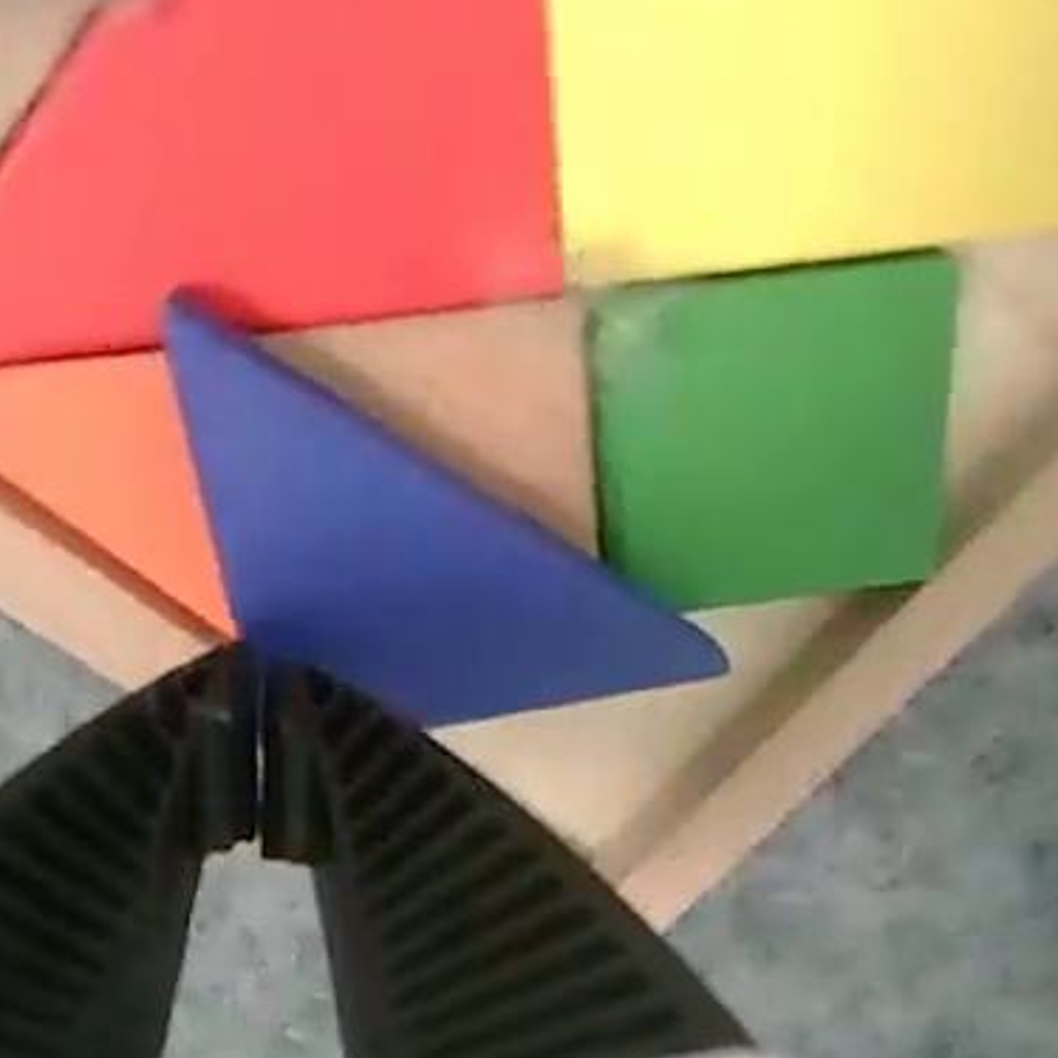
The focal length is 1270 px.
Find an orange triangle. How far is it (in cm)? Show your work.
Location: (69, 471)
Opposite edges: (50, 512), (163, 356)
Size in pixels = sqrt((163 - 50)^2 + (512 - 356)^2) = 193 px
True size ≈ 2.0 cm
Distance from the camera = focal length * true size / size in pixels = 1270 * 2.0 / 193 = 13.2 cm
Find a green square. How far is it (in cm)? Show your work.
Location: (779, 431)
Opposite edges: (596, 451), (945, 416)
Size in pixels = sqrt((945 - 596)^2 + (451 - 416)^2) = 351 px
True size ≈ 3.6 cm
Distance from the camera = focal length * true size / size in pixels = 1270 * 3.6 / 351 = 13.0 cm
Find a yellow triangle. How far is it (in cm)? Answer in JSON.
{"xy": [818, 7], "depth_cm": 11.9}
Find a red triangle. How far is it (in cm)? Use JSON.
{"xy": [284, 86], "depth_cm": 11.7}
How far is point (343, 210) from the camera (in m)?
0.121
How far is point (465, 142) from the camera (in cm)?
12.0
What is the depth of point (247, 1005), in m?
0.162
